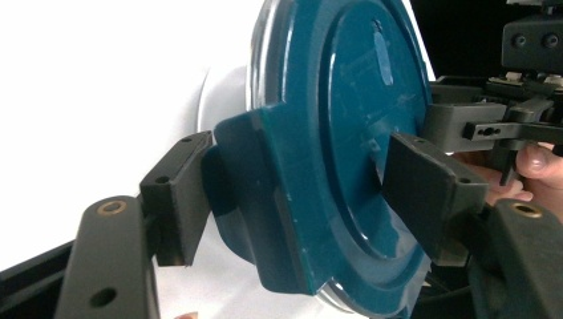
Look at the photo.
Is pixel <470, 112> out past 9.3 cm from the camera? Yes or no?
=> yes
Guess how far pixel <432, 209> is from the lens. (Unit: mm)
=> 80 mm
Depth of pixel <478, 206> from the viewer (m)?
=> 0.074 m
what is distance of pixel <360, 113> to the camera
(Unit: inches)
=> 3.9 in
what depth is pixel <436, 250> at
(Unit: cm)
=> 8.0 cm
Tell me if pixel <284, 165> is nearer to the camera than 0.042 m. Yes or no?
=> no
